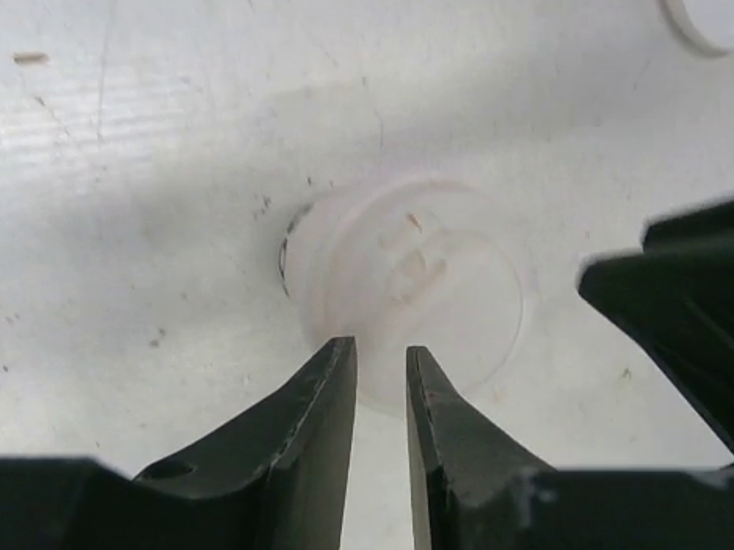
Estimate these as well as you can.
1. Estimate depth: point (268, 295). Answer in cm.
31.0 centimeters.
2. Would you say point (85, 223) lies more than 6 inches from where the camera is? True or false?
True.
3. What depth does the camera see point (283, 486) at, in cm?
6.8 centimeters.
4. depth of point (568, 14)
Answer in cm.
34.5 centimeters.
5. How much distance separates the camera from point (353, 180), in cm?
31.6 centimeters.
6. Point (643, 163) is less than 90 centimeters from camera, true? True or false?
True.
